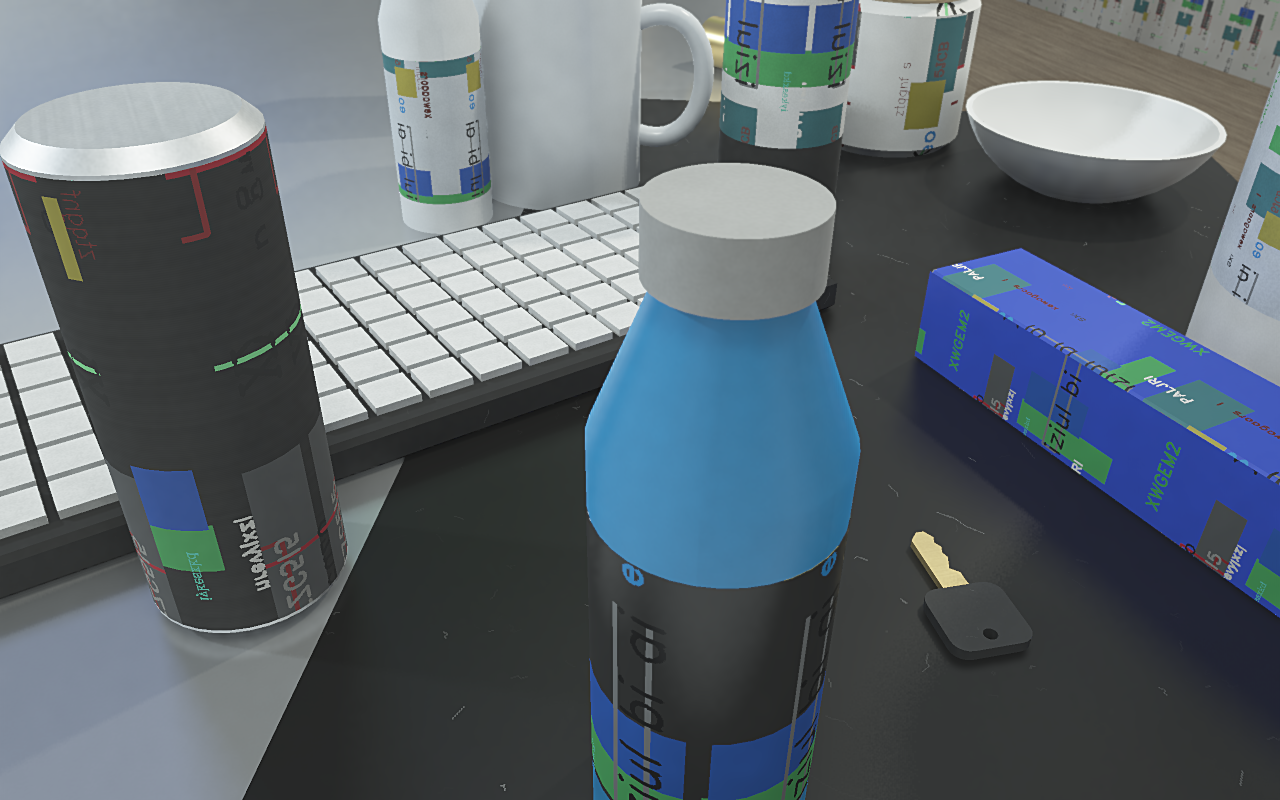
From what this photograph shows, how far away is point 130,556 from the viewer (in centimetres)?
30.1

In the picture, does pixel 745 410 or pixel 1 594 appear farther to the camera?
pixel 1 594

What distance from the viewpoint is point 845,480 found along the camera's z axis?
0.558 feet

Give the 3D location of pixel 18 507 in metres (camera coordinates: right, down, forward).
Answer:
(-0.176, 0.031, 0.292)

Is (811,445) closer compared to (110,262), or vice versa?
(811,445)

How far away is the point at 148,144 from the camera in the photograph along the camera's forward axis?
0.671 ft

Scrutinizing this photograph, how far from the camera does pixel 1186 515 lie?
0.30m

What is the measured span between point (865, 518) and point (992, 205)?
0.27 metres

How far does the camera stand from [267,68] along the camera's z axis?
0.72m

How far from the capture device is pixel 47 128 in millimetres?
212

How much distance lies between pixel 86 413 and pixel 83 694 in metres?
0.11

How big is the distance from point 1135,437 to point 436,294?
0.25m

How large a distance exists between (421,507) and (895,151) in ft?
1.22

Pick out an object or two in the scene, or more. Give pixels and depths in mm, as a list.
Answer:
- mug (575, 95): 484 mm
- can (186, 341): 224 mm

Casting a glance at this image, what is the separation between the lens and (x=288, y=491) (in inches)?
10.18

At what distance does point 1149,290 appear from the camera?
0.45m

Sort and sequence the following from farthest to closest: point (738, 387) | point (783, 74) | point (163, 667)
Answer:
point (783, 74)
point (163, 667)
point (738, 387)

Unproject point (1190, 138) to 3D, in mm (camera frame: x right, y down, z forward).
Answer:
(289, -137, 540)
